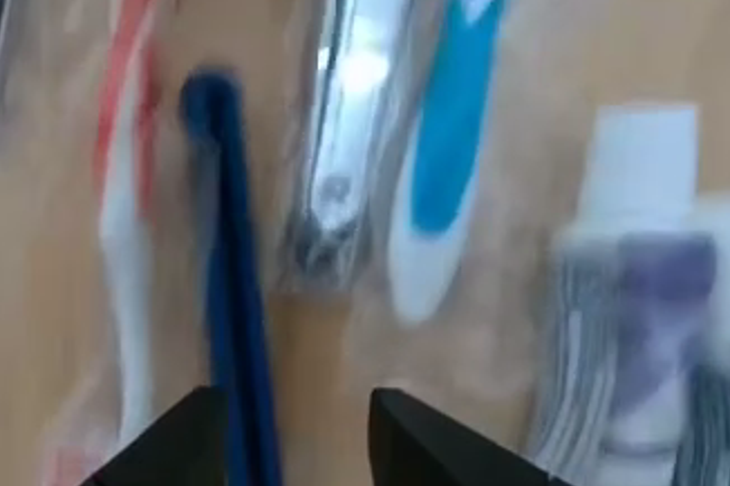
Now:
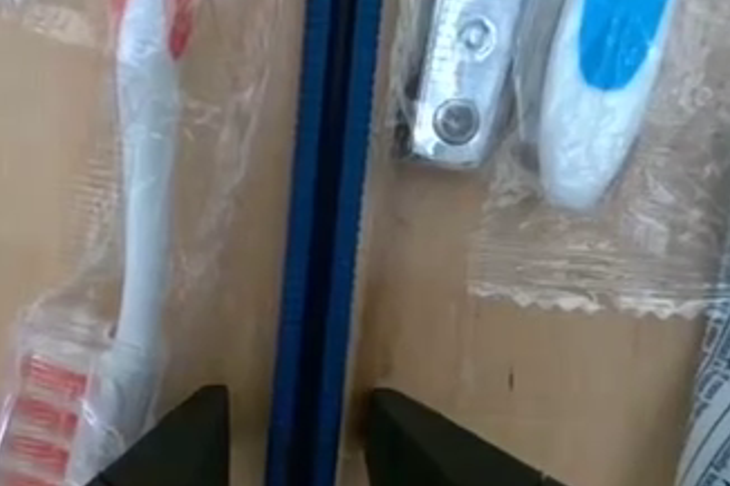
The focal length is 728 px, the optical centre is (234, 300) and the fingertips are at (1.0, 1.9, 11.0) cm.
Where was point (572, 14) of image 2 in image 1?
[404, 179]
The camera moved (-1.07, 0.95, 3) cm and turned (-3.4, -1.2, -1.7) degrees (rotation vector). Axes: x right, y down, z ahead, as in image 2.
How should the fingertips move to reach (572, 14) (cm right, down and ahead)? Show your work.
In image 1: (404, 179)
Lens distortion: small
With the camera's turn undone = (404, 179) rotated by (3.4, 1.2, 1.7) degrees = (426, 139)
Parallax in x = 426 - 572 = -146 px
Pixels from centre = 426 - 234 = 192 px
Depth = (focal length * move right - pixels from centre * move ahead) / parallax = (728 * (-1.07) - 192 * 3) / (-146) = (-778.96 - 576) / (-146) = -1354.96 / (-146) = 9.3 cm
Right of the camera = (x - centre x) * depth / focal length = (572 - 234) * 9.3 / 728 = 4.3 cm
Down from the camera = (y - centre y) * depth / focal length = (14 - 300) * 9.3 / 728 = -3.7 cm
Offset = (right, down, depth) - fingertips = (4.3, -3.7, 9.3) - (1.0, 1.9, 11.0) = (3.3, -5.6, -1.7) cm
Is that point where the fingertips would close? no
